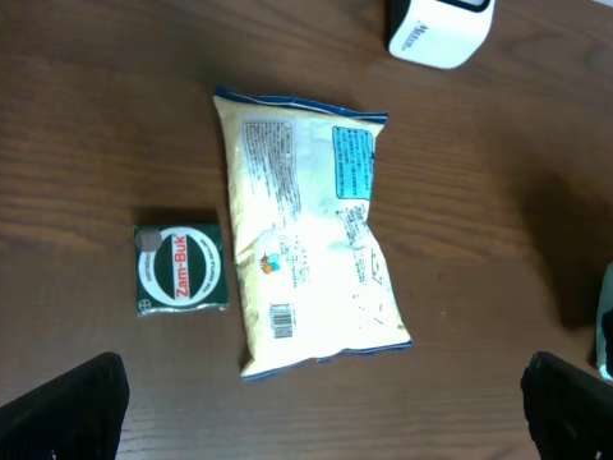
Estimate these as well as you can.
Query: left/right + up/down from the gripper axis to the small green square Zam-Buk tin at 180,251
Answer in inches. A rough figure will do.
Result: 4 inches left; 3 inches down.
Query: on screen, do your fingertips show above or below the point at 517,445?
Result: Above.
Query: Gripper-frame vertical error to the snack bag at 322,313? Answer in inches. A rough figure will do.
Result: 5 inches down.
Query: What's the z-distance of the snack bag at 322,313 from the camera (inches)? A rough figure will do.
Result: About 12 inches.
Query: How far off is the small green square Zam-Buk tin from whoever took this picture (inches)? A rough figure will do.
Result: About 12 inches.
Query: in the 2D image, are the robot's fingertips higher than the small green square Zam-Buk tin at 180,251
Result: No.
